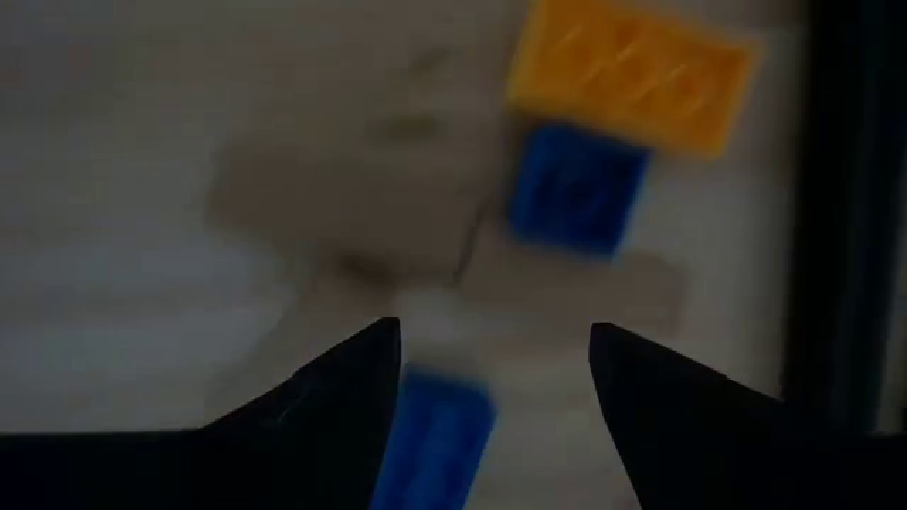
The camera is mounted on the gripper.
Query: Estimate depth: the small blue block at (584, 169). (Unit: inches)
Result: 5.3
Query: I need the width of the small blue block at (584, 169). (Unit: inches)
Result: 1.4
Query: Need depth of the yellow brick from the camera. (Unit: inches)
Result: 5.0
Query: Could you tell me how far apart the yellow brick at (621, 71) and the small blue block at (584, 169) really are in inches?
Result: 1.1
